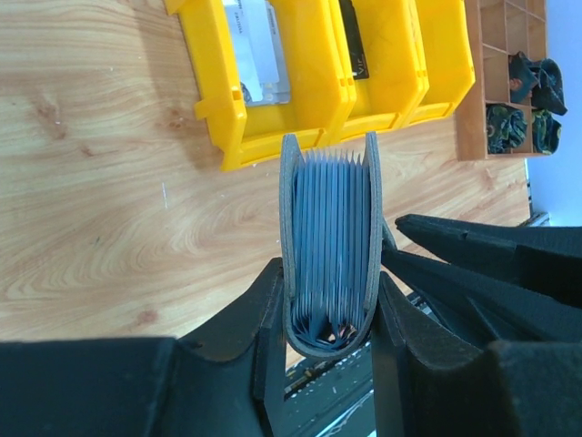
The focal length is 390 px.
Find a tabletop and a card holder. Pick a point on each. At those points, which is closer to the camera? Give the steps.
Tabletop: pixel (62, 182), depth ≈ 28.7 cm
Card holder: pixel (332, 208), depth ≈ 12.1 cm
Compare the depths: 12.1 < 28.7
Answer: card holder
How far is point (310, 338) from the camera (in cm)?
7.9
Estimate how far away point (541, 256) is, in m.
0.14
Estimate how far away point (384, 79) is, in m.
0.47
